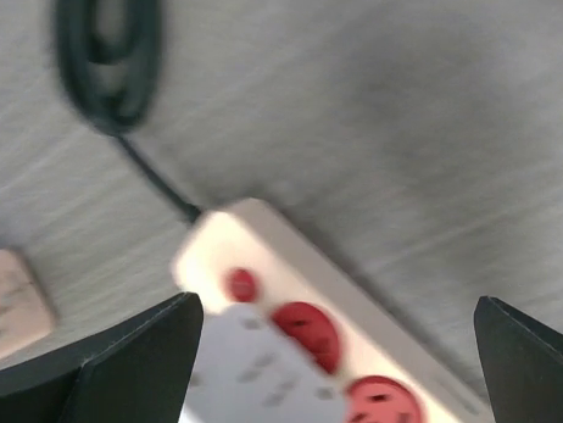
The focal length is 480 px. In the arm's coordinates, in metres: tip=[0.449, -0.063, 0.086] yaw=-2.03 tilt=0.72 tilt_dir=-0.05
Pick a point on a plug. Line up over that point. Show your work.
Plug: at (3, 313)
Spot straight below the gripper: (388, 255)
Offset right in the picture ≈ -0.207 m
Offset up in the picture ≈ -0.043 m
Picture right, in the arm's axes = (cos(yaw), sin(yaw)) = (cos(-2.03), sin(-2.03)) = (-0.443, -0.896)
Picture up, in the arm's axes = (-sin(yaw), cos(yaw)) = (0.896, -0.443)
Move = offset right × picture right + offset up × picture up = -0.207 × (-0.443, -0.896) + (-0.043) × (0.896, -0.443) = (0.053, 0.205) m
Target = tip + move = (0.449, -0.063) + (0.053, 0.205) = (0.502, 0.142) m
Length of the move = √(0.053² + 0.205²) = 0.212 m
Lined up already (within 0.02 m)? 0.212 ≥ 0.02, so no
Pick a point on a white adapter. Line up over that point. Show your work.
White adapter: at (262, 411)
Spot straight below the gripper: (388, 255)
Offset right in the picture ≈ -0.027 m
Offset up in the picture ≈ -0.042 m
Picture right, in the arm's axes = (cos(yaw), sin(yaw)) = (cos(-2.03), sin(-2.03)) = (-0.443, -0.896)
Picture up, in the arm's axes = (-sin(yaw), cos(yaw)) = (0.896, -0.443)
Move = offset right × picture right + offset up × picture up = -0.027 × (-0.443, -0.896) + (-0.042) × (0.896, -0.443) = (-0.026, 0.043) m
Target = tip + move = (0.449, -0.063) + (-0.026, 0.043) = (0.423, -0.020) m
Length of the move = √((-0.026)² + 0.043²) = 0.050 m
Lined up already (within 0.02 m)? 0.050 ≥ 0.02, so no
